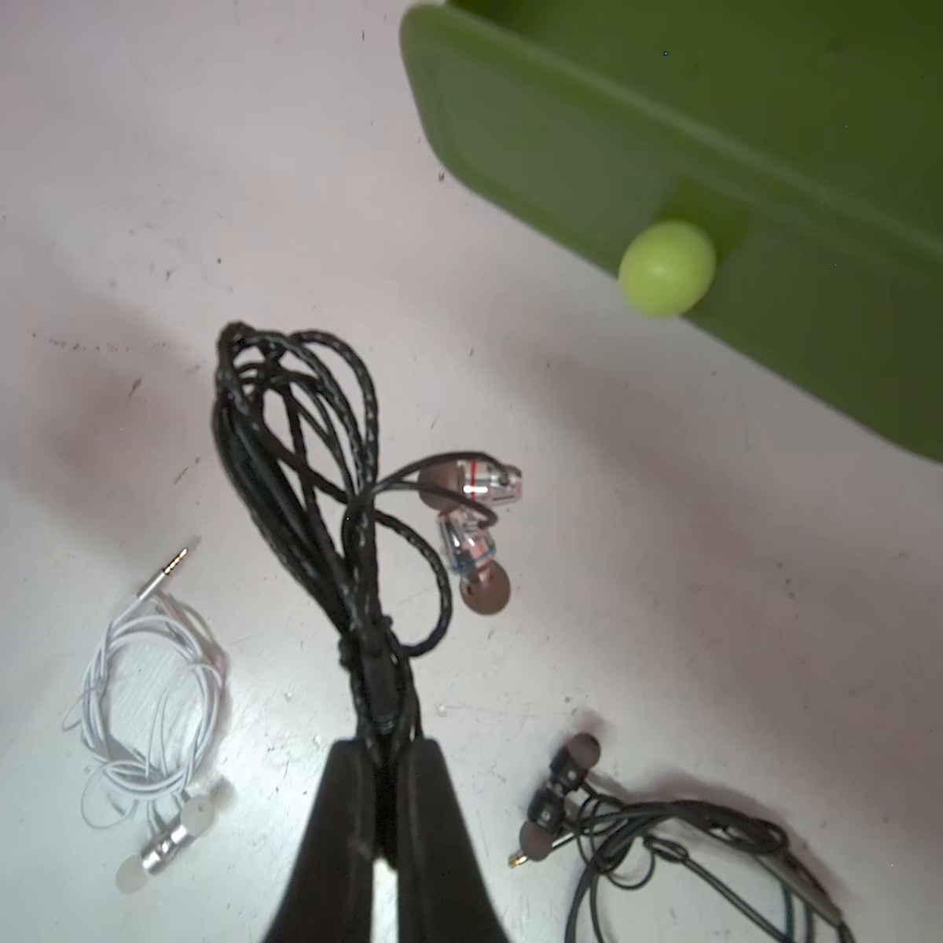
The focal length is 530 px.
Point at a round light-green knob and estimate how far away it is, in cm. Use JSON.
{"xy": [669, 257], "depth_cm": 14.3}
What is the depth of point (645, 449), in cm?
23.3
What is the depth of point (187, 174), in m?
0.31
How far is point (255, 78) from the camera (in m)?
0.32
